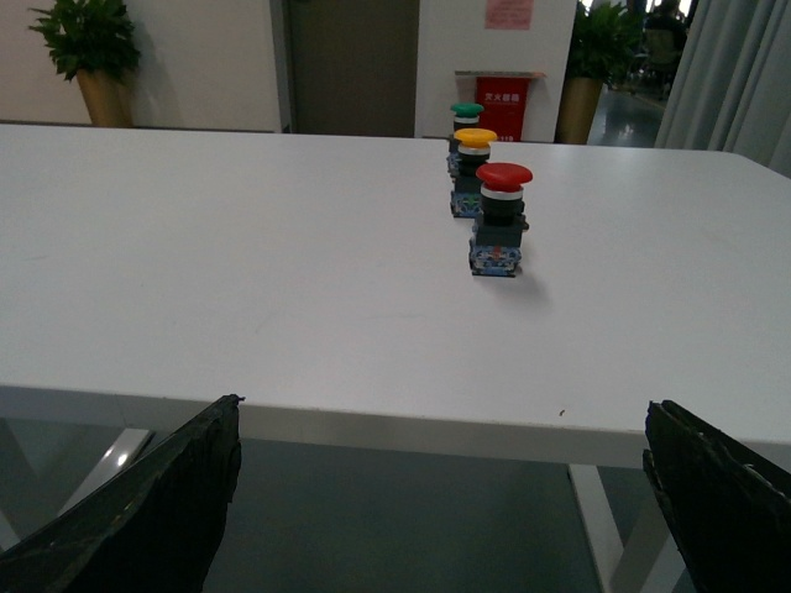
the red-capped button located at column 498, row 224 left/right of gripper: right
TCP to the red-capped button located at column 498, row 224 along tool axis (m): 0.243
